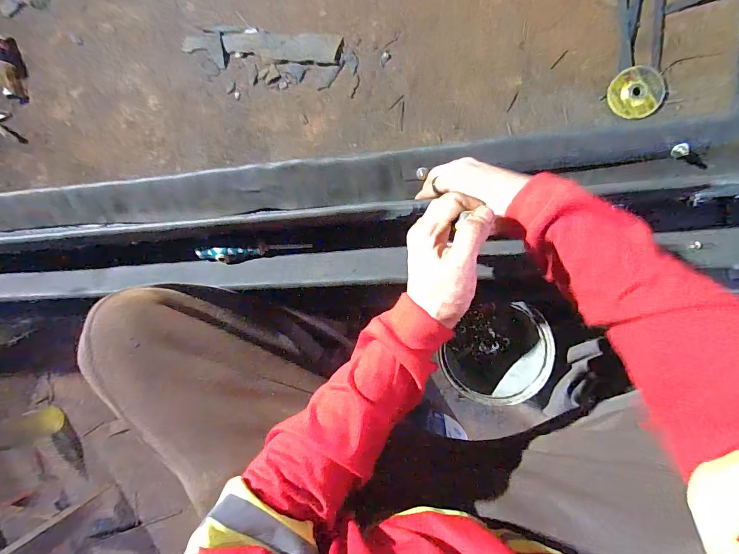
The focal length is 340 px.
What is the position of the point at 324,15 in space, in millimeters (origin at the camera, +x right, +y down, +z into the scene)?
(-98, -561, 737)

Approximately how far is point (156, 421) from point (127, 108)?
80.8cm

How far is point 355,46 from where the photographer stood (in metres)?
0.74

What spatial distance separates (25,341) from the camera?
87.5 centimetres

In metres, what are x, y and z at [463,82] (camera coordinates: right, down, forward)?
(0.195, -0.401, 0.709)

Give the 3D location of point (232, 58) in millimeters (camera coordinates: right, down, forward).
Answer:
(-313, -499, 785)

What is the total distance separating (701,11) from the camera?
63.7 centimetres

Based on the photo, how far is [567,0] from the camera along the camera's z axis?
26.58 inches

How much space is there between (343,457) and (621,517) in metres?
0.26

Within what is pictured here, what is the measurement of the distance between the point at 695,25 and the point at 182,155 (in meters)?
1.08

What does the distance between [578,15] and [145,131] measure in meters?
0.96

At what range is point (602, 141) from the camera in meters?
0.39

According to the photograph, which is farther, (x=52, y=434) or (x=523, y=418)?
(x=52, y=434)

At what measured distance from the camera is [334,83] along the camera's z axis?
29.26 inches

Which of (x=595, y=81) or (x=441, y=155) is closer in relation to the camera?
(x=441, y=155)

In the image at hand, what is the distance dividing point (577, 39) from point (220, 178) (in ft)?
2.37

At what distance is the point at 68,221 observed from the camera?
512 mm

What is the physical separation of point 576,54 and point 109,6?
105.5cm

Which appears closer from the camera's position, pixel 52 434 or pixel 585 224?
pixel 585 224

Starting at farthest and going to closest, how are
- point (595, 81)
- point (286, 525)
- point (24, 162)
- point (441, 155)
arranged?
point (24, 162)
point (595, 81)
point (441, 155)
point (286, 525)

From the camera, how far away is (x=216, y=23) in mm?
782

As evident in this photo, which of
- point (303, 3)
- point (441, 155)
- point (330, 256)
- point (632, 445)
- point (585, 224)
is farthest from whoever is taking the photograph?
point (303, 3)

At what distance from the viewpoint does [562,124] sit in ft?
2.15
